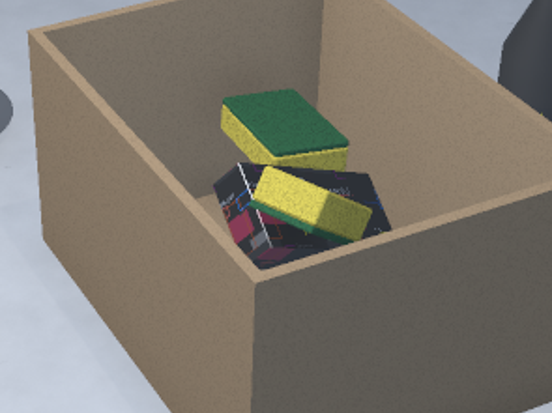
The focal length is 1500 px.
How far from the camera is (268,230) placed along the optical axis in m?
1.223

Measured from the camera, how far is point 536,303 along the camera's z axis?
45.60 inches

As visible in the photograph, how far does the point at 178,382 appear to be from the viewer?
1174 mm

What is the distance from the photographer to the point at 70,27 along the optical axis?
1.285 meters

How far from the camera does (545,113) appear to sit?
1.332 m

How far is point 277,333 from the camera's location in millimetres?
1030

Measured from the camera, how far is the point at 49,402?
1212 mm

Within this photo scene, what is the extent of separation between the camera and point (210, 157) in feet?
4.730

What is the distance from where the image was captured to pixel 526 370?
3.931ft
